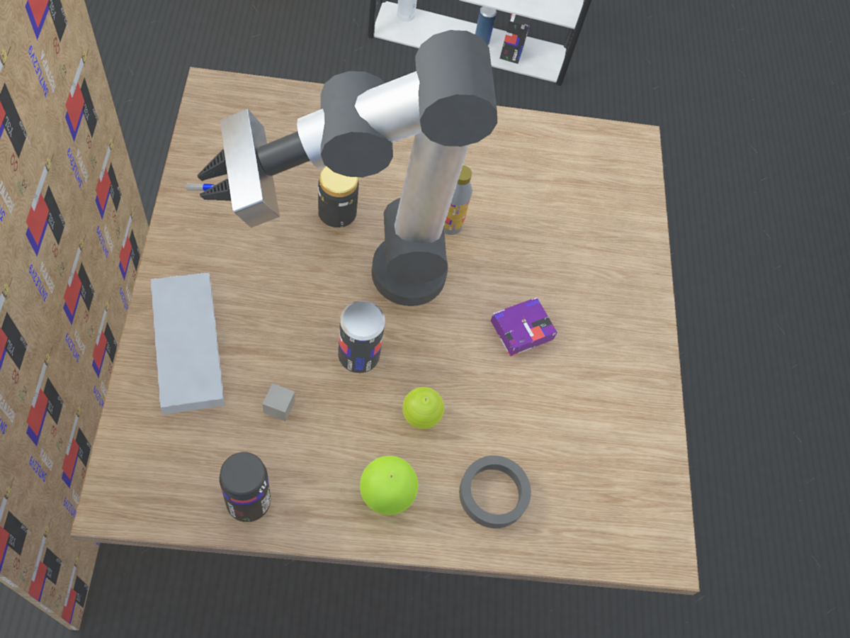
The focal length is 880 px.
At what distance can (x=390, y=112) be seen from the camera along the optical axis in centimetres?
111.1

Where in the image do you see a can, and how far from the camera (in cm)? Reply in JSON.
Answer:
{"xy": [360, 336], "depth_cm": 127.8}

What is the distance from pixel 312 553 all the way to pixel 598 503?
16.96 inches

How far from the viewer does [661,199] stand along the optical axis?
5.307 ft

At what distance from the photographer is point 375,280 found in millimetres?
1445

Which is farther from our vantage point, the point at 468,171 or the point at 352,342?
the point at 468,171

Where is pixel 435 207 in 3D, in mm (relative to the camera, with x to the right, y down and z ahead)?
(16, -158, 1252)

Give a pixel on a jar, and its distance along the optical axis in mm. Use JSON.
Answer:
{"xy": [337, 198], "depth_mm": 1432}

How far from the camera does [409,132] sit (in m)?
1.13

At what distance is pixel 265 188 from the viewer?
1.19m

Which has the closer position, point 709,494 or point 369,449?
point 369,449

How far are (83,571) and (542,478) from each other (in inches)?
44.06

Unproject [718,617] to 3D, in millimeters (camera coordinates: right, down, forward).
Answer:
(694, 706, 2088)

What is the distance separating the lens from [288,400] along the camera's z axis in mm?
1310

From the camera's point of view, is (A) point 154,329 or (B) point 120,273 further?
(B) point 120,273

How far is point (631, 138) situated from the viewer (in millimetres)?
1679

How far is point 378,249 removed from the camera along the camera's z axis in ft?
4.77

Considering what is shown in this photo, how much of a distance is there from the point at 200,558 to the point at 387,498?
0.96 metres

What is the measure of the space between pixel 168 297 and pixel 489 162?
62.2 centimetres
